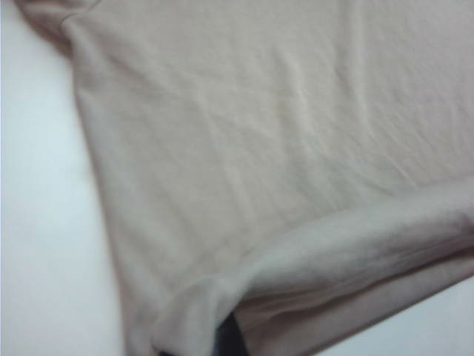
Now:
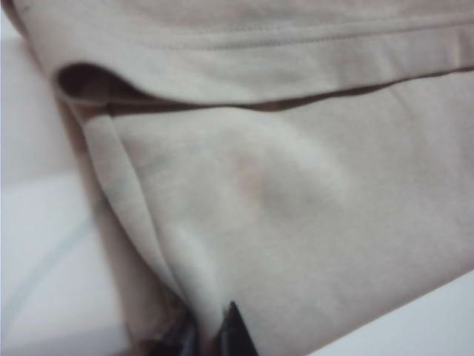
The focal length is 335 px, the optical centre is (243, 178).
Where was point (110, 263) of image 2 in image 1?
[107, 230]
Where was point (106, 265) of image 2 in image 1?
[104, 231]
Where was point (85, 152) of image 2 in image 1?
[98, 167]
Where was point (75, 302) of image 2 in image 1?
[83, 251]
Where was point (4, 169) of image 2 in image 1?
[53, 173]
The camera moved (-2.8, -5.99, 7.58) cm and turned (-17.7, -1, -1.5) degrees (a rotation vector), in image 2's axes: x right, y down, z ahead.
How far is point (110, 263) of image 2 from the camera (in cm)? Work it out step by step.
Match in image 1: (107, 230)
Lens distortion: small
Corrected for the turn = (107, 230) rotated by (17.7, 1, 1.5) degrees = (114, 122)
Shift in y = 122 - 263 = -141 px
Pixels from centre = 122 - 178 = -56 px
Depth = (focal length * move down - pixels from centre * move ahead) / shift = (335 * (-5.99) - (-56) * 7.58) / (-141) = (-2006.65 - (-424.48)) / (-141) = -1582.17 / (-141) = 11.2 cm
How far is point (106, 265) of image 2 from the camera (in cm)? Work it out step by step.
Match in image 1: (104, 231)
Lens distortion: small
Corrected for the turn = (104, 231) rotated by (17.7, 1, 1.5) degrees = (111, 123)
Shift in y = 123 - 265 = -142 px
Pixels from centre = 123 - 178 = -55 px
Depth = (focal length * move down - pixels from centre * move ahead) / shift = (335 * (-5.99) - (-55) * 7.58) / (-142) = (-2006.65 - (-416.9)) / (-142) = -1589.75 / (-142) = 11.2 cm
